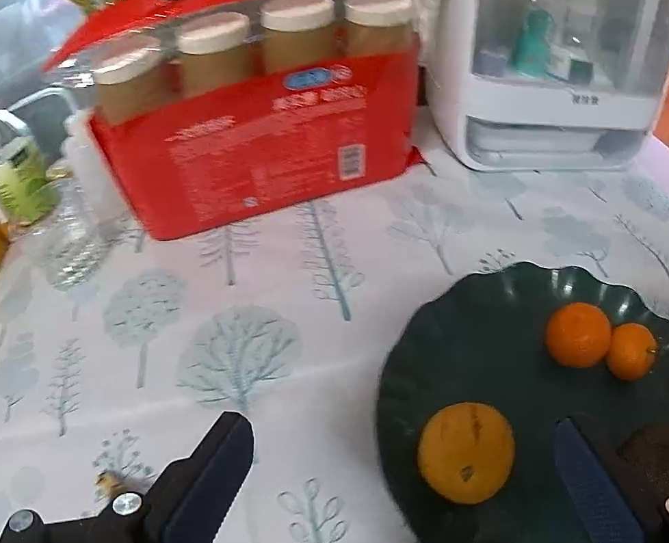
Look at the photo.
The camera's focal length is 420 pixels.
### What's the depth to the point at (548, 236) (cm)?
35.0 cm.

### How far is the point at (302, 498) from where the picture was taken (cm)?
22.8 cm.

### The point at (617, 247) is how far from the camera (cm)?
33.2 cm.

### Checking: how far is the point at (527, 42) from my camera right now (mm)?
315 mm.

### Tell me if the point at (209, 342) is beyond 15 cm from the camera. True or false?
True.

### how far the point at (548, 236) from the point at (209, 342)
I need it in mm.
307 mm.

